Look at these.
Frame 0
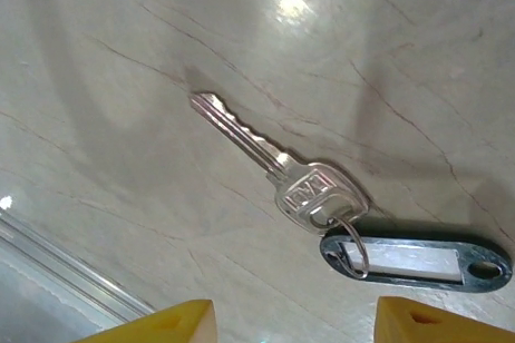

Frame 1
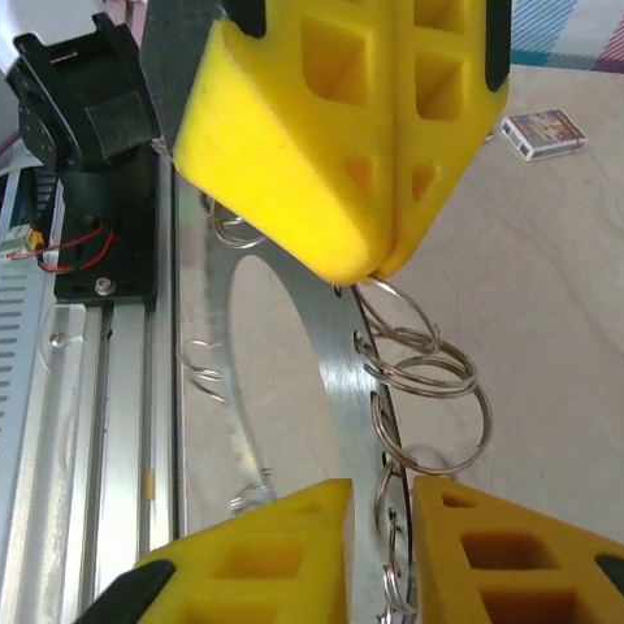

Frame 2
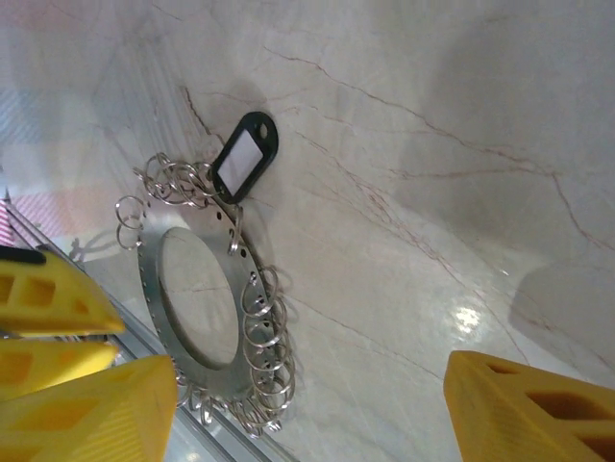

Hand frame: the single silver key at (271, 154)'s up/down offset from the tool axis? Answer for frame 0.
up by 2.3 cm
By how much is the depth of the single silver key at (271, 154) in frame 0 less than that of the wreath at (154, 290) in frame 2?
14.6 cm
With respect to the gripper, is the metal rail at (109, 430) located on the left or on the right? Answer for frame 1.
left
